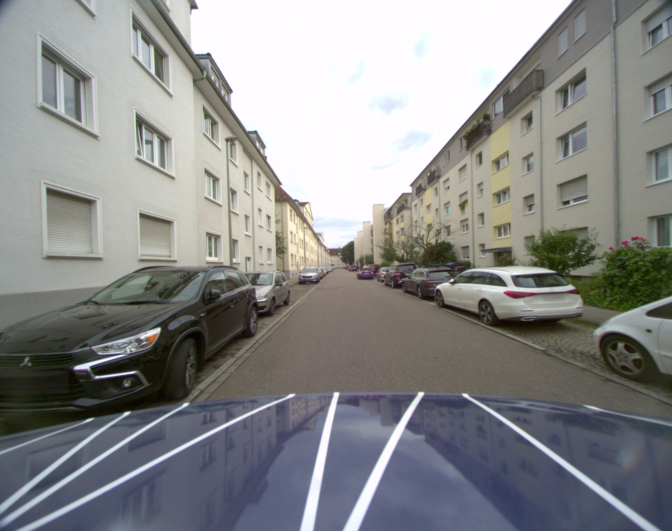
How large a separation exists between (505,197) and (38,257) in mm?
25350

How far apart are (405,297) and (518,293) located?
25.8ft

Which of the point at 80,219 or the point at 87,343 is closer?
the point at 87,343

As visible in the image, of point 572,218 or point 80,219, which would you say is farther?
point 572,218

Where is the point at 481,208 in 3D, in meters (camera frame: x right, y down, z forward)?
(13.15, -5.10, 22.55)

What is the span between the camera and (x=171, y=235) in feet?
30.7

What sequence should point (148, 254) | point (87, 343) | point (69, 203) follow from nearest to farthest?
point (87, 343) → point (69, 203) → point (148, 254)

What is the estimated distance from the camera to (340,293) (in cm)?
1565

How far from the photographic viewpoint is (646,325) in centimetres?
317

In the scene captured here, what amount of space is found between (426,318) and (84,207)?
989 centimetres

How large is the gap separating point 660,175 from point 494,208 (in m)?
10.5

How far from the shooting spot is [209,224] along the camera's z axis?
12.4 meters

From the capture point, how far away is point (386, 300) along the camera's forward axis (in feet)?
40.6

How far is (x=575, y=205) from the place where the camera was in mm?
13913

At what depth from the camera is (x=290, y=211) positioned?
34.0 m

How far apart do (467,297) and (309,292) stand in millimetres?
10749

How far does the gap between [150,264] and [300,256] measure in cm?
3323

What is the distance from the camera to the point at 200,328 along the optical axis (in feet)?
11.3

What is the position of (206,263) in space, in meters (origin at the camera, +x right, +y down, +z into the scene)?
(-6.10, -0.07, 11.90)

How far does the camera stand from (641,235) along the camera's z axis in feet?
34.9

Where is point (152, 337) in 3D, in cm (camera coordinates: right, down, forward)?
(-201, 79, 276)

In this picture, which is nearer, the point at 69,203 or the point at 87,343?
the point at 87,343

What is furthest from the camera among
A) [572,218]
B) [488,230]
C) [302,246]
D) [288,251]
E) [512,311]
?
[302,246]
